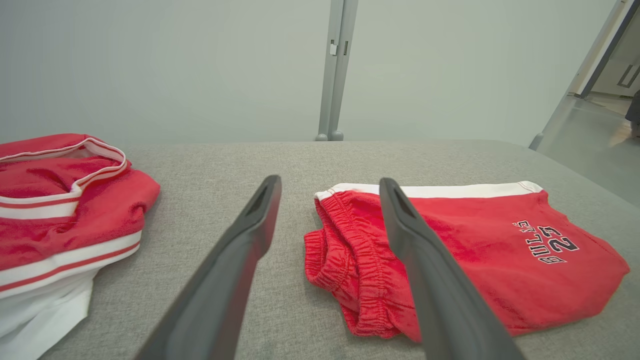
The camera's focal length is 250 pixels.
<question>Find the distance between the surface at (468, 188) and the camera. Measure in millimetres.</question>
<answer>292 mm</answer>
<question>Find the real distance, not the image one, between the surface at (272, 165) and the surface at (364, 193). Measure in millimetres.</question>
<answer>148 mm</answer>
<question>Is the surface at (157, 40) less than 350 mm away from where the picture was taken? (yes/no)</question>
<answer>no</answer>
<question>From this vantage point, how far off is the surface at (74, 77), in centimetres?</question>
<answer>50.1 cm</answer>
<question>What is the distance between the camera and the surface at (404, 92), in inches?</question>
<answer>28.5 in</answer>
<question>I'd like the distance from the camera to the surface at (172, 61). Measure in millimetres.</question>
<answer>532 mm</answer>
